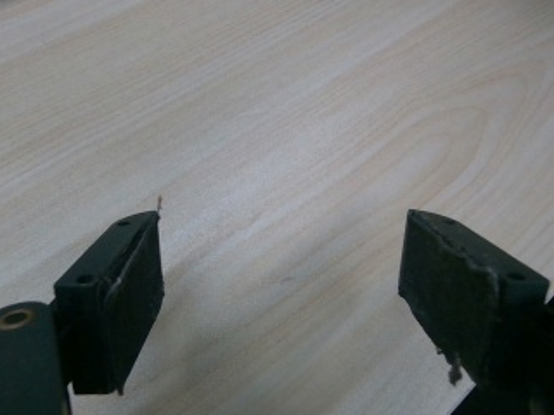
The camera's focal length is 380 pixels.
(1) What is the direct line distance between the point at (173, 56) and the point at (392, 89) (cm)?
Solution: 9.0 cm or so.
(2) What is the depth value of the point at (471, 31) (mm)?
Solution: Roughly 176 mm.
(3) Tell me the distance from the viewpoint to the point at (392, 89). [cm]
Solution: It's roughly 15.6 cm from the lens.
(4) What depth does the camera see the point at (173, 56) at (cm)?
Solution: I'd say 14.8 cm.
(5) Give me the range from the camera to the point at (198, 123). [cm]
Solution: Looks like 13.7 cm.
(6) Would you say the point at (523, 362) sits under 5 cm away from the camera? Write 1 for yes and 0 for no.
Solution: 0
